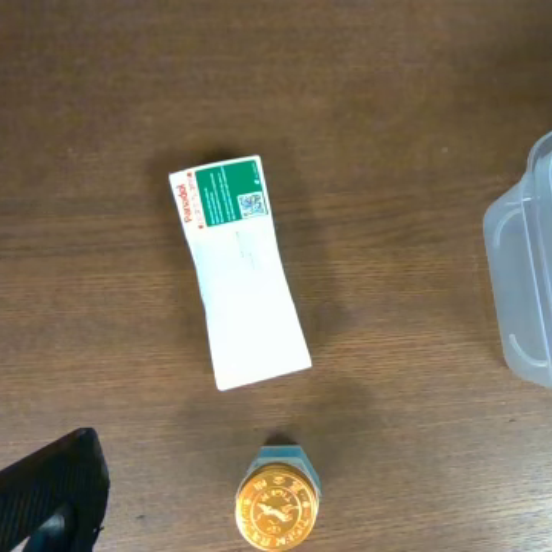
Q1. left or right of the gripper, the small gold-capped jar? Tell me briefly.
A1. The small gold-capped jar? left.

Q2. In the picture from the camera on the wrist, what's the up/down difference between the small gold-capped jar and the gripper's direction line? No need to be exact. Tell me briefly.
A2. Moving 0.13 metres down aligns it.

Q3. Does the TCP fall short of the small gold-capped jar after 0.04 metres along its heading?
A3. Yes

